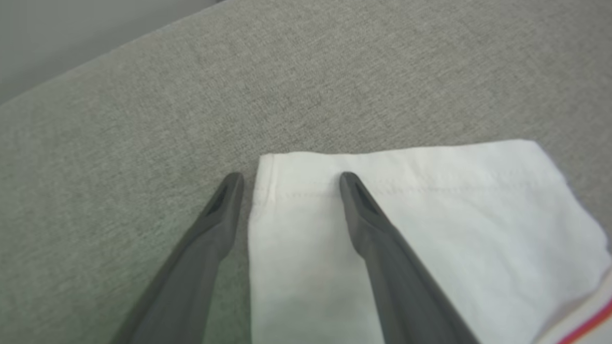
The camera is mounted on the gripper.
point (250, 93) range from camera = 0.116 metres
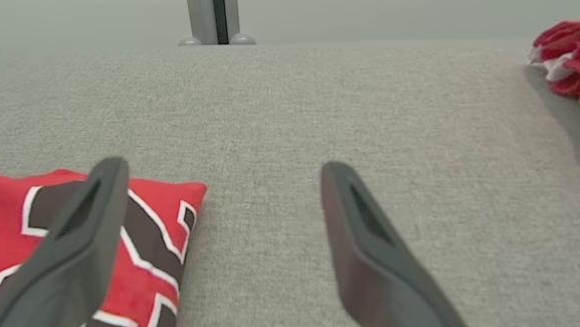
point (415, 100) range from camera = 0.313 metres
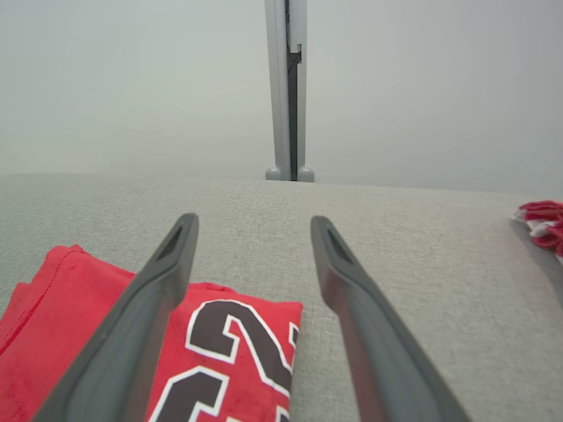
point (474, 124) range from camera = 0.578 metres
